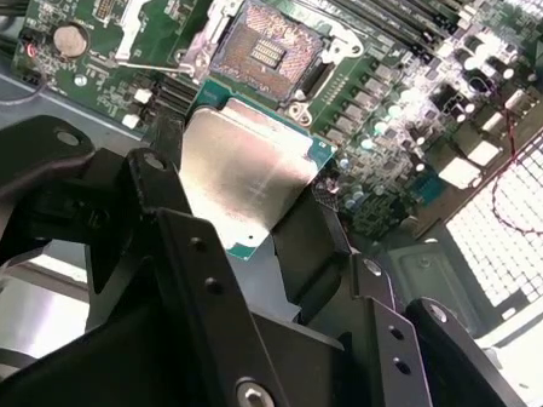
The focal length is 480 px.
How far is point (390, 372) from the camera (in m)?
0.083
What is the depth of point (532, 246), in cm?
26.5
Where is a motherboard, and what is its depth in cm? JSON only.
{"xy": [385, 34], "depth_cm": 29.1}
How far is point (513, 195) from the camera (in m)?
0.290
